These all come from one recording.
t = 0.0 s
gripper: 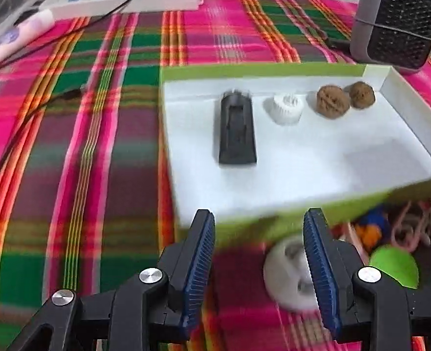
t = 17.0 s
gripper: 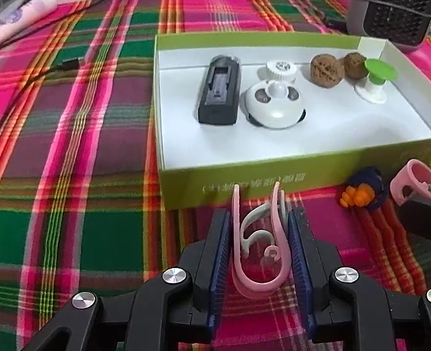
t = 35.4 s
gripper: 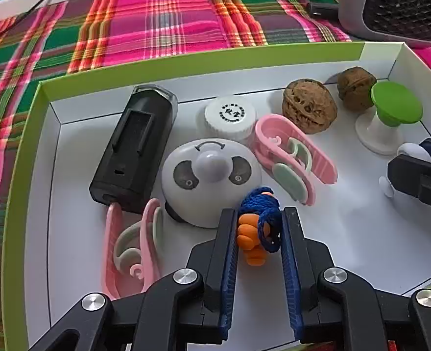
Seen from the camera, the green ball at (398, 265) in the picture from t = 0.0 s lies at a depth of 14.2 cm.
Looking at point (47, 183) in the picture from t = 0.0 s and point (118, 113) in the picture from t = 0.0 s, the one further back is point (118, 113) in the picture from t = 0.0 s.
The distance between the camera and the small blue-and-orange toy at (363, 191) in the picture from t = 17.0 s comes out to 16.4 cm.
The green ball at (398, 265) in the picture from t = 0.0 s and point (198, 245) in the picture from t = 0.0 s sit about 11.8 cm from each other.
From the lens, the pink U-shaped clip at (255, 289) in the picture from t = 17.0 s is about 10.8 cm away.
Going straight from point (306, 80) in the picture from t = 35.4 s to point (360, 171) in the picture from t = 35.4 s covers 5.9 cm.
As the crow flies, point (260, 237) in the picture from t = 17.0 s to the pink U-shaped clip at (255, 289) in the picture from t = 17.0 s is 2.3 cm.
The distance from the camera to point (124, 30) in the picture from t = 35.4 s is 23.3 cm.
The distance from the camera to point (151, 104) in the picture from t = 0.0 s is 25.5 cm.
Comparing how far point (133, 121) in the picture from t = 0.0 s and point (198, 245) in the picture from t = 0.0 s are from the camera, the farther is point (133, 121) in the picture from t = 0.0 s.
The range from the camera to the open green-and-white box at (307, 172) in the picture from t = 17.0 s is 16.5 cm.
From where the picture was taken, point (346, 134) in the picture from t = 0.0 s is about 24.8 cm away.
